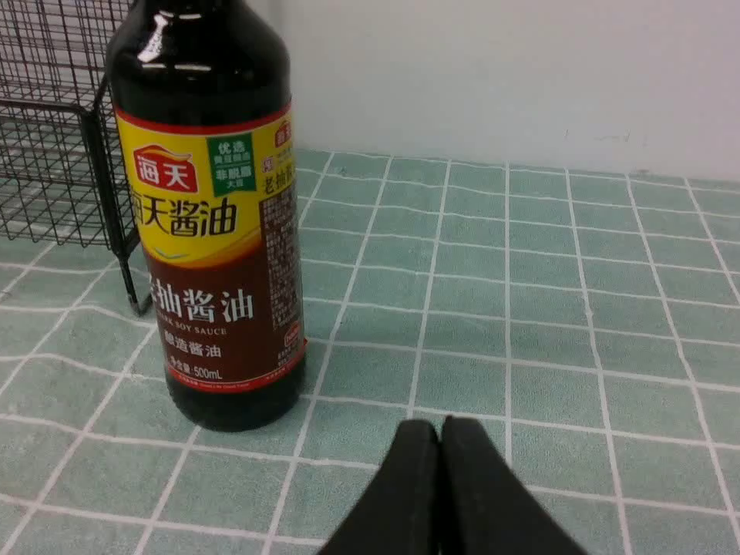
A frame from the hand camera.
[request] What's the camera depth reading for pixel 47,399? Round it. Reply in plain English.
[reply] Somewhere near 14 inches.
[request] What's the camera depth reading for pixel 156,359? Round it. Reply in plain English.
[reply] Somewhere near 15 inches.
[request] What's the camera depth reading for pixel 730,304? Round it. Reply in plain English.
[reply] Somewhere near 17 inches.
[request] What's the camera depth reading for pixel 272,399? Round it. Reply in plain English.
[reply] Somewhere near 13 inches.
